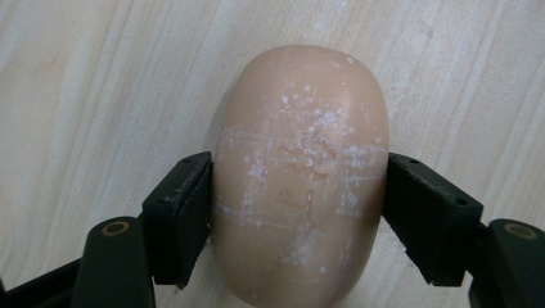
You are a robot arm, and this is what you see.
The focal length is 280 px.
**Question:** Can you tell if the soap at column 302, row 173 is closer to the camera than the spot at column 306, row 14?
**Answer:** Yes

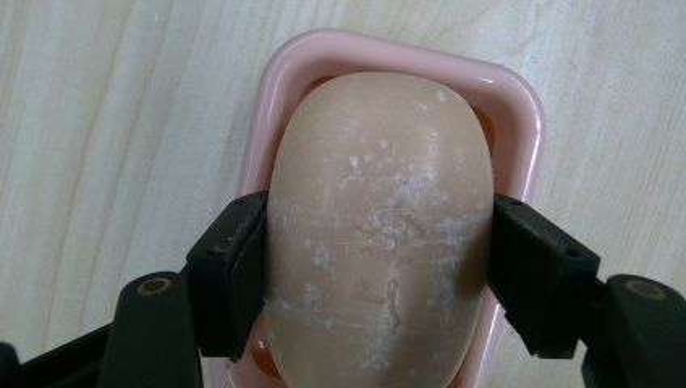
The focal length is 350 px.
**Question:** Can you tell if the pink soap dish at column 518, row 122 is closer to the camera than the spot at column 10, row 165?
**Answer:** Yes

